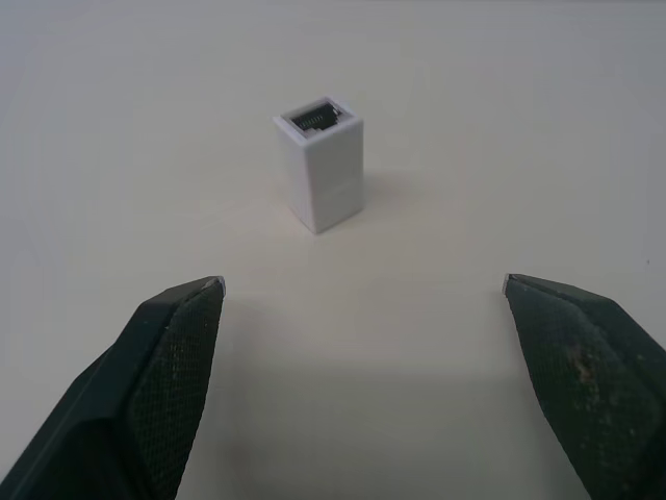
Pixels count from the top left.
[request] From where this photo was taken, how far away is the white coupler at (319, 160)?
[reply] Close to 4.3 in.
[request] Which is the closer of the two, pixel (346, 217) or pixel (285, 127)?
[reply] Pixel (285, 127) is closer to the camera.
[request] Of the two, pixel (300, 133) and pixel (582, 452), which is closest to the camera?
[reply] Pixel (582, 452) sits closer.
